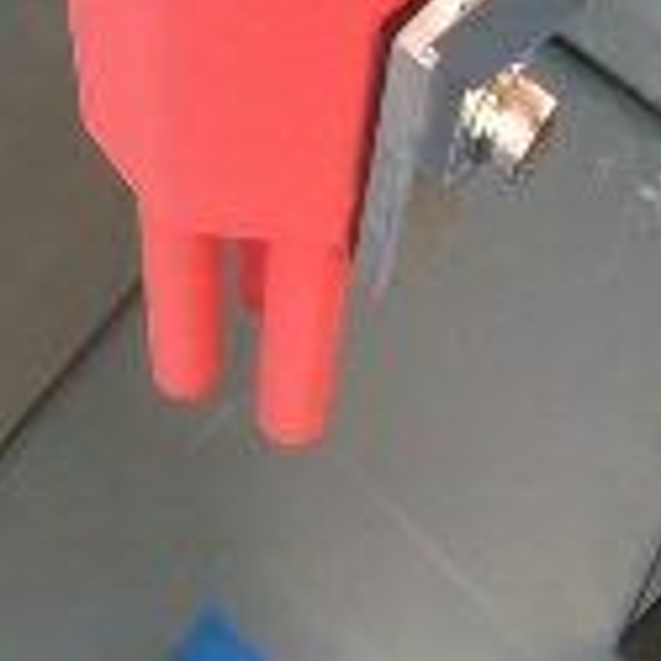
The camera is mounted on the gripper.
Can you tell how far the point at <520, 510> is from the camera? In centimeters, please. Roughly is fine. 39 cm
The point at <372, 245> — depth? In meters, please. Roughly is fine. 0.15 m
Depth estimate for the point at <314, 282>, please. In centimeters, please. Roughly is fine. 17 cm
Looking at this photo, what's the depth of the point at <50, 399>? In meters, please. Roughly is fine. 0.39 m
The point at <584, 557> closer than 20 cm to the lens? no
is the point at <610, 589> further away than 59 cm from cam no
